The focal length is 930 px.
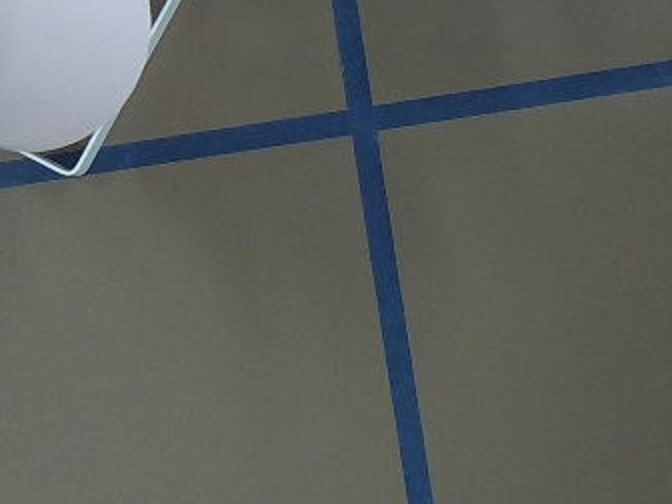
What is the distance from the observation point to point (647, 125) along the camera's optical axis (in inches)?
14.32

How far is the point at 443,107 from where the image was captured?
0.362m

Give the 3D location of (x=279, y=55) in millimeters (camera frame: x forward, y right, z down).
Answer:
(358, -22, -77)

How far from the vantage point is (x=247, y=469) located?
36.9 cm

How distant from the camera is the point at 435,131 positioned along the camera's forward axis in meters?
0.361

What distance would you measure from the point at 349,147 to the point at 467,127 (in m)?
0.047

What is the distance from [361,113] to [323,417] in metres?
0.120

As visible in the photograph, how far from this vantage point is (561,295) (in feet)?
1.206

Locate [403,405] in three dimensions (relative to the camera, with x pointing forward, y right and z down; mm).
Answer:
(369, 26, 60)

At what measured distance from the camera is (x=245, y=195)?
36.2 cm

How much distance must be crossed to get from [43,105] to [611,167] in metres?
0.222

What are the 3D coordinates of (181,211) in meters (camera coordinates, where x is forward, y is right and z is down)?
(0.361, -0.060, -0.016)

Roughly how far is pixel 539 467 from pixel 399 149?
0.137m

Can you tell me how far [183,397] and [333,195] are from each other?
98mm

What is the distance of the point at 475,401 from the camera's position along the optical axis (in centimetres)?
36.9

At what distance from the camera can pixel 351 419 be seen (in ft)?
1.210

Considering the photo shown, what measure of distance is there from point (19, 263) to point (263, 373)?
0.341 feet

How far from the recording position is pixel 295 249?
1.193ft
